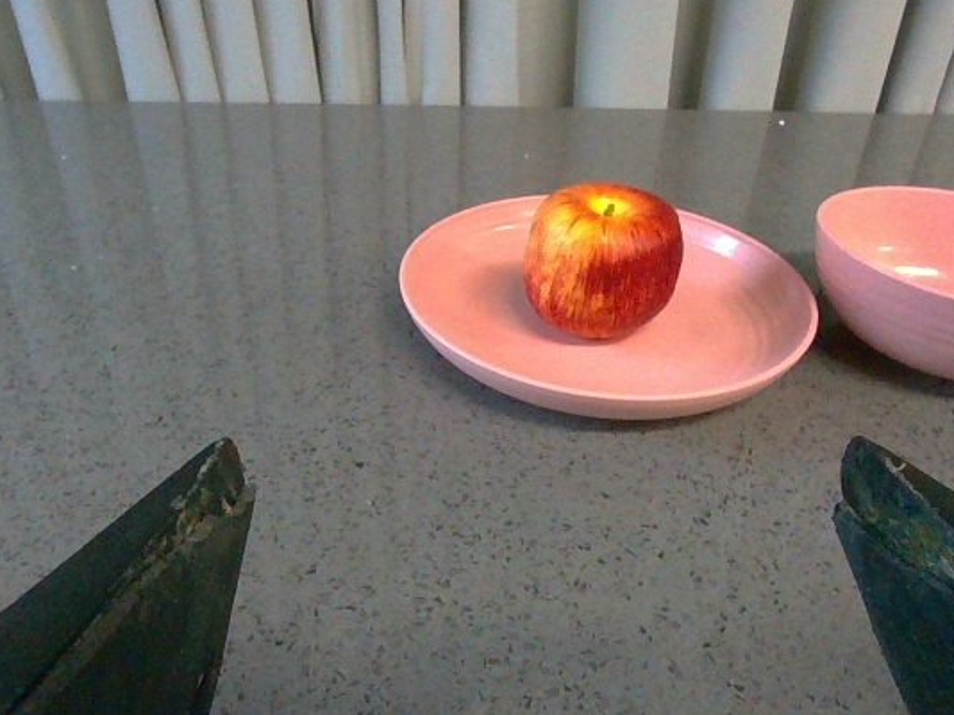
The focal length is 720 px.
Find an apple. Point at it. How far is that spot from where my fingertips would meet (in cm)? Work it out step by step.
Where the fingertips would meet: pixel (528, 448), depth ≈ 10.2 cm
Apple: pixel (604, 261), depth ≈ 29.5 cm
Ahead = object depth - fingertip depth = 29.5 - 10.2 = 19.3 cm
Right of the fingertips ≈ 4.8 cm
Down from the fingertips ≈ -3.6 cm
Straight-line distance = sqrt(ahead^2 + right^2 + down^2) = sqrt(19.3^2 + 4.8^2 + (-3.6)^2) = 20.2 cm
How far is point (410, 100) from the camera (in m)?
0.722
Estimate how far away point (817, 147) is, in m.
0.625
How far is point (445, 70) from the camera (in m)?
0.701
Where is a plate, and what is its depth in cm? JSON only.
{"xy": [468, 299], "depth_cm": 35.7}
